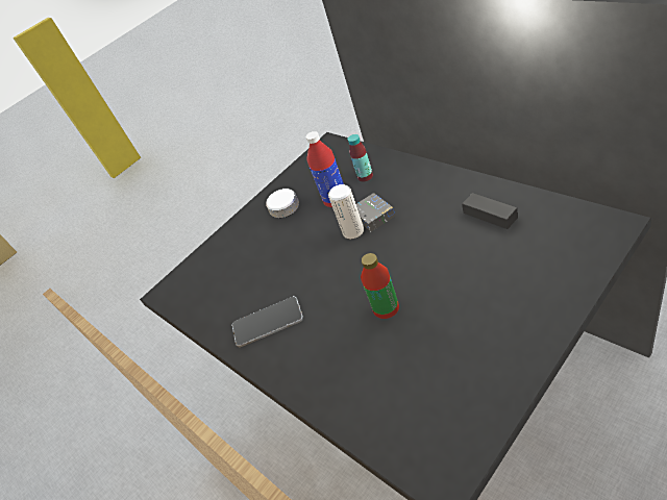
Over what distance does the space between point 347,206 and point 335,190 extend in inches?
1.92

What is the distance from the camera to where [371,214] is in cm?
136.0

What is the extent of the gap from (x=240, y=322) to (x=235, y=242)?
28.9 centimetres

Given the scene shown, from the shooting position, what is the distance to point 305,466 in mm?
1752

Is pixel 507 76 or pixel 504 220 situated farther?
pixel 507 76

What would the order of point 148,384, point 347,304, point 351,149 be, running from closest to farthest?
point 148,384 < point 347,304 < point 351,149

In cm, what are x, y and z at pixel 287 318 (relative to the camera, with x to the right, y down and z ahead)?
(-10.2, 15.0, 123.2)

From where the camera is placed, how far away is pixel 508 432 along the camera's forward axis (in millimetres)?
930

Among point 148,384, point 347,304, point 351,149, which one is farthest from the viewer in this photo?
point 351,149

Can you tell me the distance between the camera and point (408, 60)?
1.506m

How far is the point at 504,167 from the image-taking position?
1.538 metres

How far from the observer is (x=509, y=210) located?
123.6cm

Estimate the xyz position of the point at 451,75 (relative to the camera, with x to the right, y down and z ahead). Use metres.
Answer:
(0.303, -0.448, 1.440)

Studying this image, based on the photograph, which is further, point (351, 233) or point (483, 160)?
point (483, 160)

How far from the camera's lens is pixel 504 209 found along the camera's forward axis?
48.89 inches

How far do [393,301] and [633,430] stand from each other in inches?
35.77

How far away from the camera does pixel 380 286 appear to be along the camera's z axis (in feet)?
3.603

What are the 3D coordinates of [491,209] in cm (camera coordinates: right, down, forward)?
(35.2, -9.0, 125.4)

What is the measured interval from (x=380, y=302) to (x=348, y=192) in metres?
0.286

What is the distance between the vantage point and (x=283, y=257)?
4.542 feet

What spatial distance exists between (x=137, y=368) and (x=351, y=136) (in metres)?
0.769

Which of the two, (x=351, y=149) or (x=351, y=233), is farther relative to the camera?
(x=351, y=149)

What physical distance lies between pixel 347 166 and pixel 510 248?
55.4 centimetres
